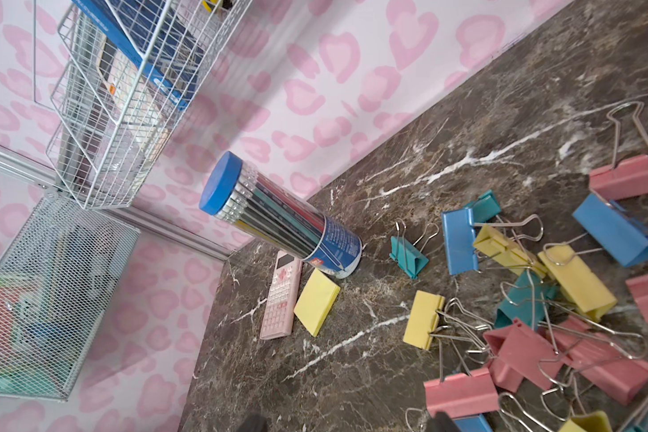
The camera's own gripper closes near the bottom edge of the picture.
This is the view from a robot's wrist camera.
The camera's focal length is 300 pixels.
Does the blue binder clip at [621, 234] sit on the left-hand side of the gripper in this picture? Nope
I need to point straight at the pink binder clip at [645, 173]. How much left/right, how much up/down? [centimeters] 20.5 cm right, 4.7 cm up
How far into the scene is the yellow clip at [586, 292], counting from the camera? [centimeters] ~19.7 cm
In the photo, does the yellow clip at [586, 292] appear to the left of the hand? Nope
